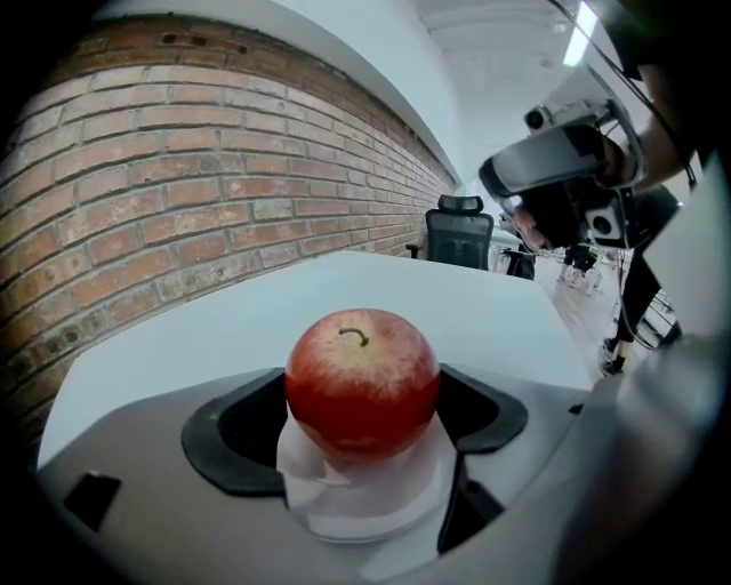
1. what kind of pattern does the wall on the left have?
rows of reddish bricks with mortar lines
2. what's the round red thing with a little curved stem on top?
it's an apple.
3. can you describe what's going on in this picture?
a gripper is positioned around a red apple that's sitting on something white on a white table. a brick wall runs along the left, and there's a black office chair past the table. on the right, someone is holding a device with cameras on it.
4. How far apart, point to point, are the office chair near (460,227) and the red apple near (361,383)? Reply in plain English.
It's about 1.340 meters.
